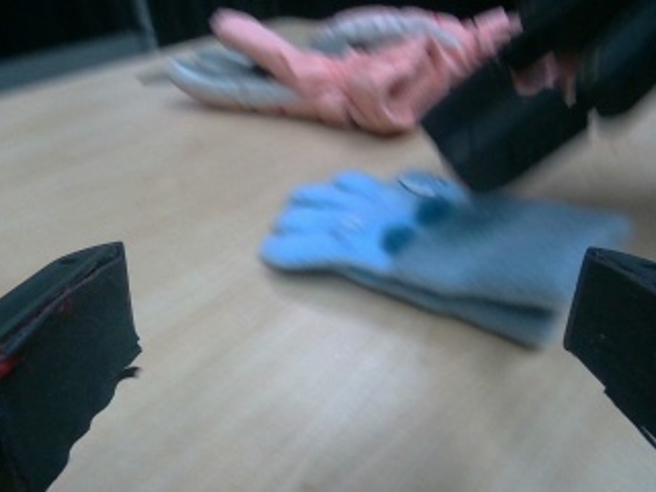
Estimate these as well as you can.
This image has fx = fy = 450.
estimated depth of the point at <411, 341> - 16.6 centimeters.
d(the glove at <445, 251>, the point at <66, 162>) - 26.0 centimeters.
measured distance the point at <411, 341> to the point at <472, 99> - 9.3 centimeters.
